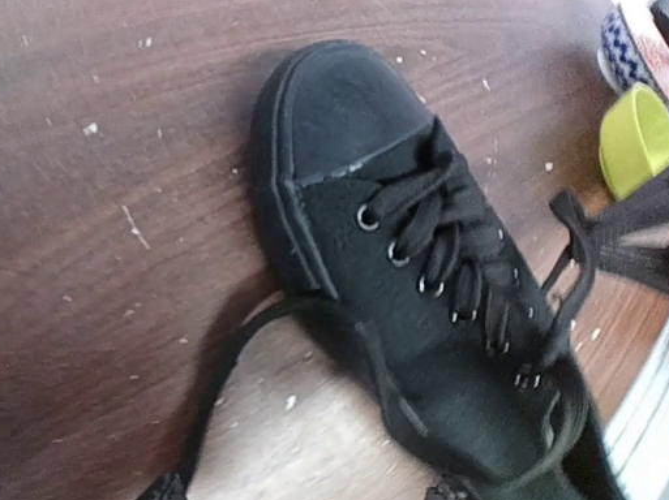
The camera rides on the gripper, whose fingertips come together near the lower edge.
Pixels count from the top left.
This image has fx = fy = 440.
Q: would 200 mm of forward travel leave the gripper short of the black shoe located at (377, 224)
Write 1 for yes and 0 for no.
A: 0
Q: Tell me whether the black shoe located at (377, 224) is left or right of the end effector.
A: right
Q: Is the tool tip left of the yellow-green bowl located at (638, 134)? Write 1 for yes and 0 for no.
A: 1
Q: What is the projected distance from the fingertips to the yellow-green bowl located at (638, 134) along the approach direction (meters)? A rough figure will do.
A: 0.18
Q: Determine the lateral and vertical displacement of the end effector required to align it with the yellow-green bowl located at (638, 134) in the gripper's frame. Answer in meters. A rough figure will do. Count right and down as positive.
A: 0.22, -0.08
